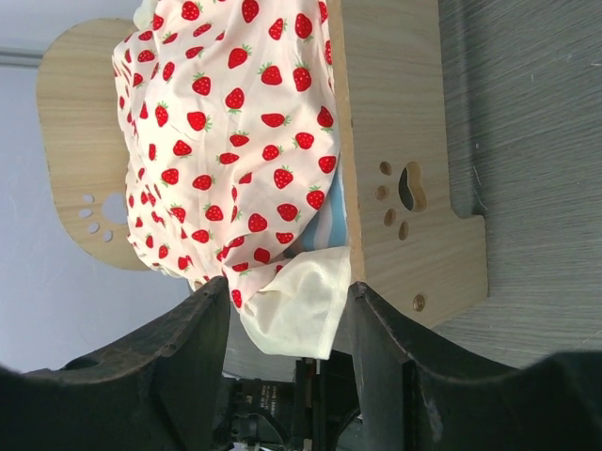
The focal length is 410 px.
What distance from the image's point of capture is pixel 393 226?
27.2 centimetres

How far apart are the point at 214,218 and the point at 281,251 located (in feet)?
0.232

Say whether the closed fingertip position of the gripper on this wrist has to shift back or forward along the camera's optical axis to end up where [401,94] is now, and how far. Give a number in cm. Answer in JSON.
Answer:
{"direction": "forward", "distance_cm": 12.1}

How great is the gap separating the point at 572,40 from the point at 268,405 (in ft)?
1.206

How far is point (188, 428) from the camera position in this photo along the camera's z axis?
0.089 m

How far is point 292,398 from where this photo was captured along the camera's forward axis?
1.210 ft

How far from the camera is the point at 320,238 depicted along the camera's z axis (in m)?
0.360

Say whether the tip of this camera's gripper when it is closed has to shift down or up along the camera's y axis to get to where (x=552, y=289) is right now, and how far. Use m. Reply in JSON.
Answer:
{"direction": "down", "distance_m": 0.030}

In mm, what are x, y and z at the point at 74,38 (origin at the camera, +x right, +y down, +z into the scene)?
(-287, -237, 511)

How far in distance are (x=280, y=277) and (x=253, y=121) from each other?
0.125 meters

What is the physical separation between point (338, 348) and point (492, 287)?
15.5 centimetres

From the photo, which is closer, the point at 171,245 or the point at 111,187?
the point at 171,245

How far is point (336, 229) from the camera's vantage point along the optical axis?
13.93 inches

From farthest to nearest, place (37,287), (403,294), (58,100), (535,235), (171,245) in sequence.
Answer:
(37,287), (58,100), (171,245), (535,235), (403,294)

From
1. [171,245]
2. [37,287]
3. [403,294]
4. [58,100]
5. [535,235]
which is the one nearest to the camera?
[403,294]

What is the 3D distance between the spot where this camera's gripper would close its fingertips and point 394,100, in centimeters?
16.8

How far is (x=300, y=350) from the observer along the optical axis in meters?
0.314

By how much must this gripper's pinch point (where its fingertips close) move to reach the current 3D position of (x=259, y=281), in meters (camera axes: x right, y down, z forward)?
(-0.029, 0.026, 0.182)

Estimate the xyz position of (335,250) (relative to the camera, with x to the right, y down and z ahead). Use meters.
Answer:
(0.026, 0.019, 0.311)

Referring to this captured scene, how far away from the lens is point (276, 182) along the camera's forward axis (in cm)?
33.7

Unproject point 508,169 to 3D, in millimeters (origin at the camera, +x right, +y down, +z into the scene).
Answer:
(165, -45, 324)

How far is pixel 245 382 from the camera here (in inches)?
14.79

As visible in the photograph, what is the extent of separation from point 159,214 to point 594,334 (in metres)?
0.425

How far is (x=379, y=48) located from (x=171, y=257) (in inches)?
13.28

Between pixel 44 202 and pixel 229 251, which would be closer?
pixel 229 251

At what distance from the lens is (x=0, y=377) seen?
37 millimetres

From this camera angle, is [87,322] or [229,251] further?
[87,322]
